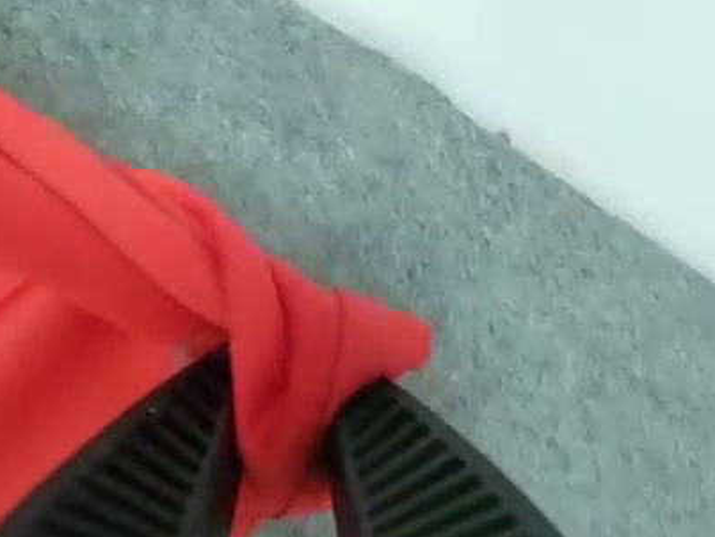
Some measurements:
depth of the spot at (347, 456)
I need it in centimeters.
about 10.9 centimeters
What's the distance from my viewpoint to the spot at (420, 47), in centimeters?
about 30.6 centimeters
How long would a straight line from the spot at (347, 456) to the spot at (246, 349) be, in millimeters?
about 24 millimeters
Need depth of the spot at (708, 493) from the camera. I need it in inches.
about 12.8 inches
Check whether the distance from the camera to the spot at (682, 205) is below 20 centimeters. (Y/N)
N
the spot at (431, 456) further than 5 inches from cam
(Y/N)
N
